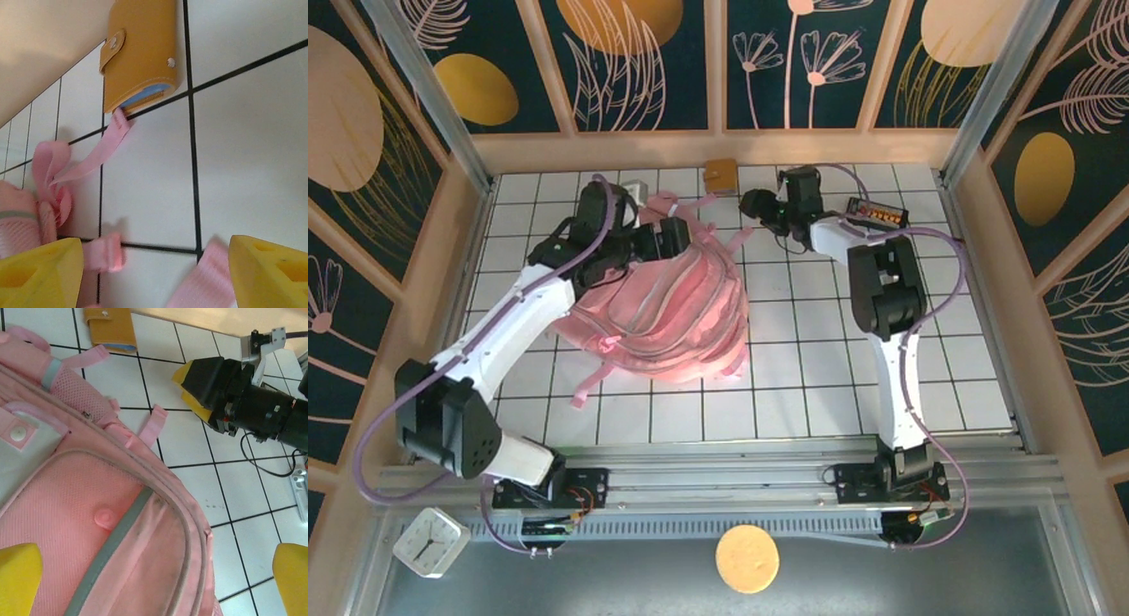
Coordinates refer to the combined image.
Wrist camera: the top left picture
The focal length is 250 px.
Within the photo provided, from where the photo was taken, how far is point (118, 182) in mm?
206

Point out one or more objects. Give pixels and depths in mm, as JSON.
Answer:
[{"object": "wallet", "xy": [139, 55], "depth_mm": 184}]

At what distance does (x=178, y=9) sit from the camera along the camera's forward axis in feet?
0.624

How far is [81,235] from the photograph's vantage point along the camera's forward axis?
231mm

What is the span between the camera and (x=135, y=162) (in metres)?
0.196

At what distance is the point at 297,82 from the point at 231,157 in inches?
1.88

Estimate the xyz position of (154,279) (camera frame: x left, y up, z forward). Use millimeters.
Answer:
(0, -82, 163)

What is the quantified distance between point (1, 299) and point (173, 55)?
16.2cm

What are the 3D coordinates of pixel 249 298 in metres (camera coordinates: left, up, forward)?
(-0.028, -0.043, 0.075)

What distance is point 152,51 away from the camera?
17.5 cm

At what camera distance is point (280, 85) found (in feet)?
0.420

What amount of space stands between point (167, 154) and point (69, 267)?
107mm

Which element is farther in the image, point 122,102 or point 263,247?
point 122,102

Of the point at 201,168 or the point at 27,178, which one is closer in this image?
the point at 201,168

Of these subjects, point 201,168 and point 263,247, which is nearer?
point 263,247

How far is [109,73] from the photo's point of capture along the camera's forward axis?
0.699 ft

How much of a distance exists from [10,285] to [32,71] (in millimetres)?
330

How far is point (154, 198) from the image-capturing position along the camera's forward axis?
175 mm
